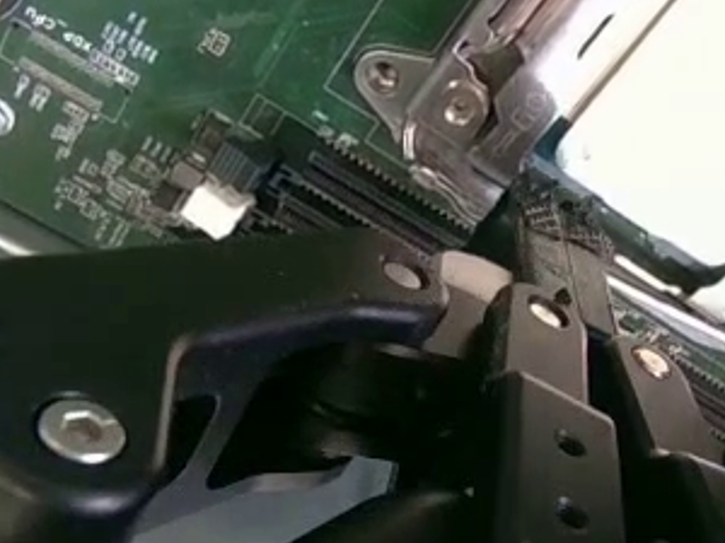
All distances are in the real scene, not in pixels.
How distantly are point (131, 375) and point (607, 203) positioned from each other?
0.329 ft

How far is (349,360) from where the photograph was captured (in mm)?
106

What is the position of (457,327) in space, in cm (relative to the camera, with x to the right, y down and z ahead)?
(1.2, 0.7, 11.7)

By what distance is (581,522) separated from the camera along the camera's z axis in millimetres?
81

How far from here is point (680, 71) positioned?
0.470 ft

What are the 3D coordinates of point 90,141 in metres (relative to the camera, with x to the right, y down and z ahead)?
(-0.047, -0.023, 0.176)

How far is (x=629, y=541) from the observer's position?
9.8cm

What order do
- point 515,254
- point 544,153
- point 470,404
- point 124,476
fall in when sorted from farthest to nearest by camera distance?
1. point 544,153
2. point 515,254
3. point 470,404
4. point 124,476

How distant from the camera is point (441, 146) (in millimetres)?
160

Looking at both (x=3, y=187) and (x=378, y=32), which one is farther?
(x=3, y=187)

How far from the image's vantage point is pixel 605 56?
145mm

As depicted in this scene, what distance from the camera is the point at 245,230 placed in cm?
17.3

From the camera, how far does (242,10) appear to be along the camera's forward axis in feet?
0.517

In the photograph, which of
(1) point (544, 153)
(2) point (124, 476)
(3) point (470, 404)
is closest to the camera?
(2) point (124, 476)

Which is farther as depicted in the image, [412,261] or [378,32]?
[378,32]

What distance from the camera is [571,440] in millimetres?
92

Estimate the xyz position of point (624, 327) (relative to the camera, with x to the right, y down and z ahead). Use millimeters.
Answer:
(51, 11, 181)

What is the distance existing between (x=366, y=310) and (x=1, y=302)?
37 millimetres

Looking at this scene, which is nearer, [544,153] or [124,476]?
[124,476]

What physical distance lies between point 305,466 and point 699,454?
1.74 inches

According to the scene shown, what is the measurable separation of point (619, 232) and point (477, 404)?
76 mm

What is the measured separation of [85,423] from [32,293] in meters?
0.016

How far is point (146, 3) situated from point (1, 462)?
0.354ft
